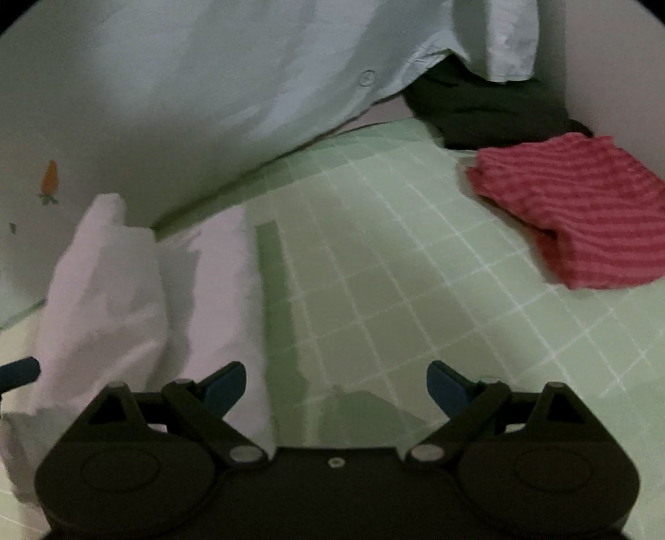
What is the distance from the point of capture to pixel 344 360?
19.9 centimetres

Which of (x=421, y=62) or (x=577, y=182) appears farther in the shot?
(x=421, y=62)

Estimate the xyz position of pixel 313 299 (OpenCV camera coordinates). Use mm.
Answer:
(-20, 8, 237)

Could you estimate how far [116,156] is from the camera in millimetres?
257

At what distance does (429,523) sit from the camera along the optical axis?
3.7cm

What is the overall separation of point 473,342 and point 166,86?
1.179ft

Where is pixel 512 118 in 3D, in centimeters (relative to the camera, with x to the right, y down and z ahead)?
(20.7, -20.5, 28.4)

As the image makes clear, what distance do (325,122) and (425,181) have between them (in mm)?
174

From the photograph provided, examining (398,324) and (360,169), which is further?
(360,169)

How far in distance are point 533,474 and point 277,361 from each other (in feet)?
0.61

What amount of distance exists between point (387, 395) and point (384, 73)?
399 mm

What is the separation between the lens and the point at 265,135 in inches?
13.55

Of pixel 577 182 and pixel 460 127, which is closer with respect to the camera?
pixel 577 182

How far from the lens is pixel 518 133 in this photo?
0.921 ft

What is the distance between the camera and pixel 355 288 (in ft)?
0.77

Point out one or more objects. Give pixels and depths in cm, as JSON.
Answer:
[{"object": "dark garment", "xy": [486, 112], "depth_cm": 29.8}, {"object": "green grid mat", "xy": [395, 290], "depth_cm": 22.4}, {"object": "red striped garment", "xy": [582, 216], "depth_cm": 18.3}]

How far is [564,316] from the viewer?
0.17 meters

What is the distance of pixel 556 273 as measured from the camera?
18.5 centimetres
